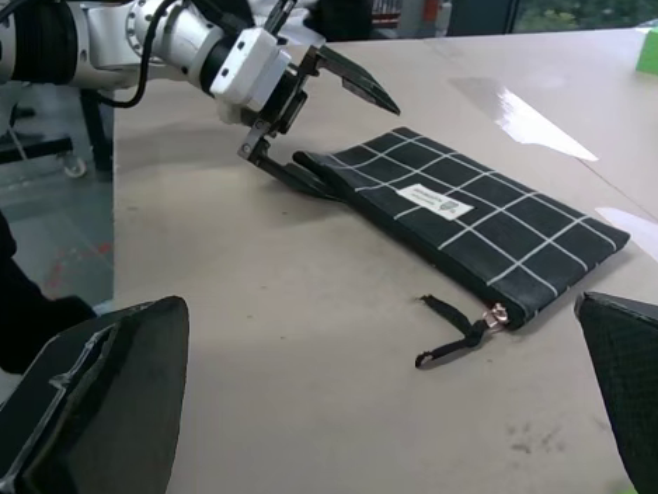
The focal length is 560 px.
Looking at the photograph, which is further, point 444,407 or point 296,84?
point 296,84

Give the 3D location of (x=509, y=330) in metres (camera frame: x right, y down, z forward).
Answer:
(0.101, 0.047, 0.311)

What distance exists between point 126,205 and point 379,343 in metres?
0.217

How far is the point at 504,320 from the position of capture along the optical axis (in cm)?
31.0

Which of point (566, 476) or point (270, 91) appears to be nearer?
point (566, 476)

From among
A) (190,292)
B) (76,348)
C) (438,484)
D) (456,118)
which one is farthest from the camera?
(456,118)

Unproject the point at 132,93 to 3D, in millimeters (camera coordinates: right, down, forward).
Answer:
(-176, -137, 491)

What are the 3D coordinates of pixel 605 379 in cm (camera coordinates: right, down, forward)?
(4.6, 2.2, 9.3)

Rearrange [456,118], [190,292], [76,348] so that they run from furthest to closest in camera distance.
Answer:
[456,118] > [190,292] > [76,348]

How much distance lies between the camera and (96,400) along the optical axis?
0.213 ft

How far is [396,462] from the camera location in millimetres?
242

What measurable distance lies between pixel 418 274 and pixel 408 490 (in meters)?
0.147

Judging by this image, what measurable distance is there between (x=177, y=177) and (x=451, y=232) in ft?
0.695

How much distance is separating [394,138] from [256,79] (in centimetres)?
15.1

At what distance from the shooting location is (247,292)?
32.6 centimetres

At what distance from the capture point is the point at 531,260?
0.345 meters

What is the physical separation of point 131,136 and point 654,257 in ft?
1.369

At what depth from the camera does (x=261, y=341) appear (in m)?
0.295

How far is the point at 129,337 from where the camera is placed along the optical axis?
0.075m

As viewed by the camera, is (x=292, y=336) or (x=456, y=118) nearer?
(x=292, y=336)

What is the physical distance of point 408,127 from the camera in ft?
1.728

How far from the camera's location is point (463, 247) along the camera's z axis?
351mm

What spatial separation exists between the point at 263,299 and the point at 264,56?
6.49 inches
